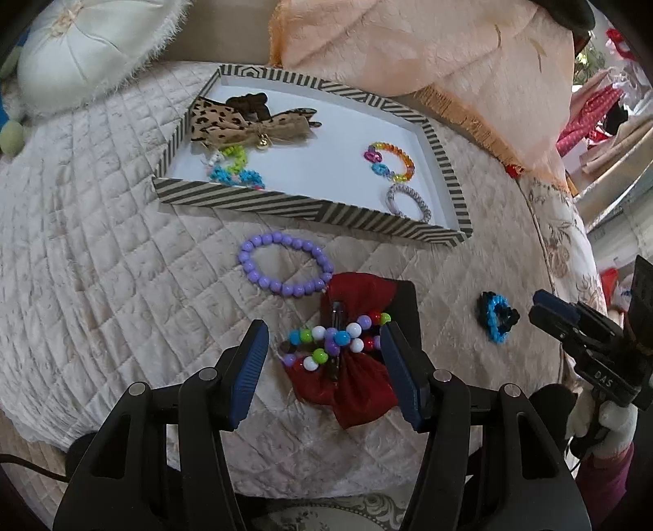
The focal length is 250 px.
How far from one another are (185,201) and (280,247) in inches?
3.75

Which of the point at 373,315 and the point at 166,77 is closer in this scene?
the point at 373,315

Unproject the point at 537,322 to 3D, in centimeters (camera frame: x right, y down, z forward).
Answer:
(18.5, 4.7, 15.5)

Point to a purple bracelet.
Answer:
(286, 266)

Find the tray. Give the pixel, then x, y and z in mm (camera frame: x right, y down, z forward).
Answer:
[310,208], at (-10, -50, 210)

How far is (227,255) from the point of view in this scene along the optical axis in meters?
0.194

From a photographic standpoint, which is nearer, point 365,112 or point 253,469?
point 253,469

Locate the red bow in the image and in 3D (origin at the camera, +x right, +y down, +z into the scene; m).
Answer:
[347,388], at (0.015, 0.076, 0.146)

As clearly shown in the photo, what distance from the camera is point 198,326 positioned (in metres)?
0.165

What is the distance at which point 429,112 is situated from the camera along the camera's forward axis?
0.414 m

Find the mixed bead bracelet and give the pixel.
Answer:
(339, 339)

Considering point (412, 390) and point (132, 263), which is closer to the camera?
point (412, 390)

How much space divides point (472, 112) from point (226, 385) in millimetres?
594

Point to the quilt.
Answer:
(102,266)

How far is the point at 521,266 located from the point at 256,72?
1.709 feet

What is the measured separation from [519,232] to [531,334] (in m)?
0.207

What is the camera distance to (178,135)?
0.619ft

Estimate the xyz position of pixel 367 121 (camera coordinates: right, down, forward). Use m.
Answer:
(0.067, -0.219, 0.328)

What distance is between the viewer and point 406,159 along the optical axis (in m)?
0.313

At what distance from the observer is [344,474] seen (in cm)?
15.5

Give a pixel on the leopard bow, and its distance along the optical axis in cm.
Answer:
(245,123), 21.8 cm

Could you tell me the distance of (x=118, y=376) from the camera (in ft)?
0.419

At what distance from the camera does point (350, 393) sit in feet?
0.476
